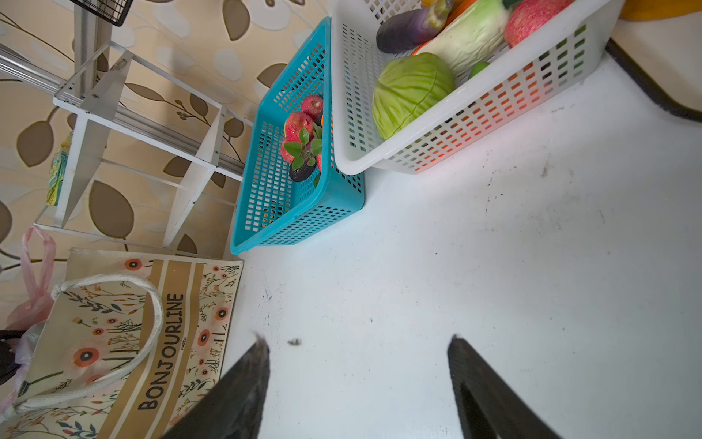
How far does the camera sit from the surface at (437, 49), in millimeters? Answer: around 278 mm
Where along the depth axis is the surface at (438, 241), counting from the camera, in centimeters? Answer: around 27.1 cm
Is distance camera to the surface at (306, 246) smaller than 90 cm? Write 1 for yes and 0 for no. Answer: 1
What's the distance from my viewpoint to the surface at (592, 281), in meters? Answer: around 0.177 m
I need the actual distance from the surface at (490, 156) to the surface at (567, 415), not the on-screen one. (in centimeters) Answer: around 20.5 cm
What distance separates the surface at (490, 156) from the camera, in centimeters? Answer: around 25.7 cm
